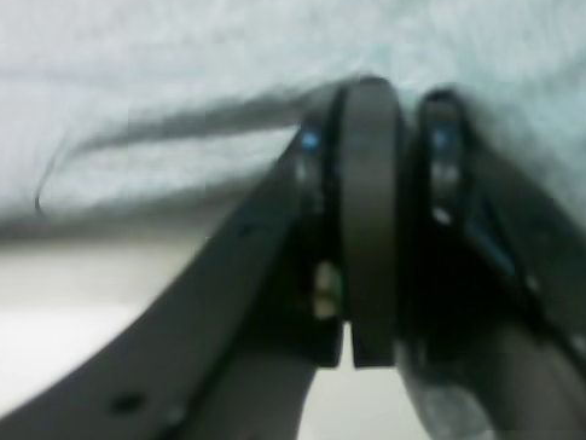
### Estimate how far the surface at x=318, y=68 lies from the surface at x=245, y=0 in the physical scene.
approx. 1.9 in

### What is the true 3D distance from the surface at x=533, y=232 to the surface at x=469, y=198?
approx. 0.5 in

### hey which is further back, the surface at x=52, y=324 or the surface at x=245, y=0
the surface at x=52, y=324

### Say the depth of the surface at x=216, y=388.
approx. 2.6 in

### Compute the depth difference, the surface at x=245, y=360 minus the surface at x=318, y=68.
approx. -6.4 in

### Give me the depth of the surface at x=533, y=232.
approx. 3.2 in

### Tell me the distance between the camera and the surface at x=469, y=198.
approx. 3.5 in

